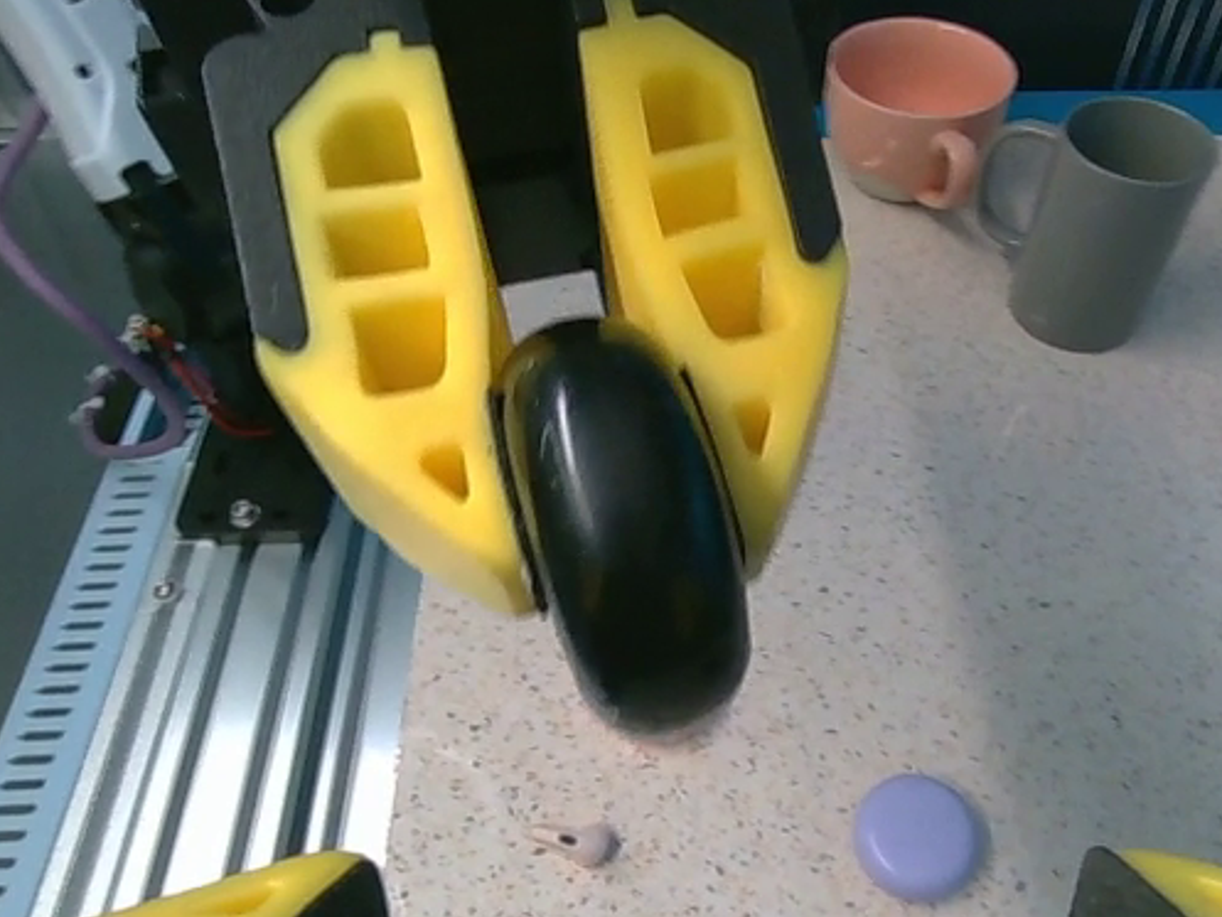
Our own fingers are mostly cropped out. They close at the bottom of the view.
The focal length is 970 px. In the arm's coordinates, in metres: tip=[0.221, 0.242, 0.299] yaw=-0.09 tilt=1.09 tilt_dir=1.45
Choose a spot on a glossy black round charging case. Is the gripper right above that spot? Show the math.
Glossy black round charging case: pixel (628, 534)
Spot straight below the gripper: below the image
Error right in the image ≈ -0.010 m
Error up in the image ≈ 0.027 m
Image right, in the arm's axes = (cos(yaw), sin(yaw)) = (cos(-0.09), sin(-0.09)) = (0.996, -0.090)
Image up, in the arm's axes = (-sin(yaw), cos(yaw)) = (0.090, 0.996)
Move = error right × image right + error up × image up = -0.010 × (0.996, -0.090) + 0.027 × (0.090, 0.996) = (-0.008, 0.028) m
New position = tip + move = (0.221, 0.242) + (-0.008, 0.028) = (0.213, 0.270) m
Length of the move = √((-0.008)² + 0.028²) = 0.029 m
Lined up (within 0.02 m)? 0.029 ≥ 0.02, so no
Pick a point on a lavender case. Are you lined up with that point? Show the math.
Lavender case: pixel (918, 834)
Spot straight below the gripper: below the image
Error right in the image ≈ 0.085 m
Error up in the image ≈ 0.102 m
Image right, in the arm's axes = (cos(yaw), sin(yaw)) = (cos(-0.09), sin(-0.09)) = (0.996, -0.090)
Image up, in the arm's axes = (-sin(yaw), cos(yaw)) = (0.090, 0.996)
Move = error right × image right + error up × image up = 0.085 × (0.996, -0.090) + 0.102 × (0.090, 0.996) = (0.094, 0.094) m
New position = tip + move = (0.221, 0.242) + (0.094, 0.094) = (0.315, 0.336) m
Length of the move = √(0.094² + 0.094²) = 0.133 m
Lined up (within 0.02 m)? 0.133 ≥ 0.02, so no
